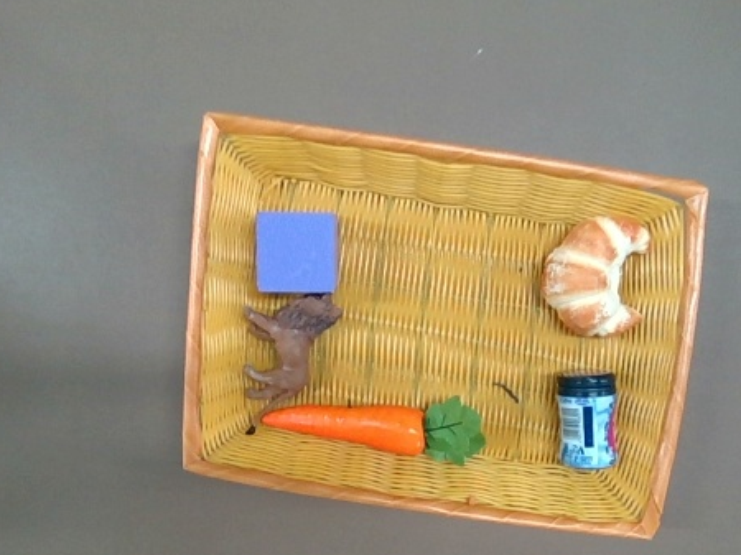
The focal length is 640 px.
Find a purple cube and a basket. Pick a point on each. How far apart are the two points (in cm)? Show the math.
Purple cube: pixel (295, 241), depth ≈ 48.2 cm
Basket: pixel (450, 229), depth ≈ 54.2 cm
Gap in the image plane ≈ 12.3 cm
Depth gap = 54.2 − 48.2 = 6.0 cm
Straight-line distance = √(gap in the image plane² + depth gap²) = √(12.3² + 6.0²) = 13.7 cm
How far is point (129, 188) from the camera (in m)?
0.547
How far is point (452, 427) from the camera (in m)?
0.522
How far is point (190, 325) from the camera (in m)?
0.483
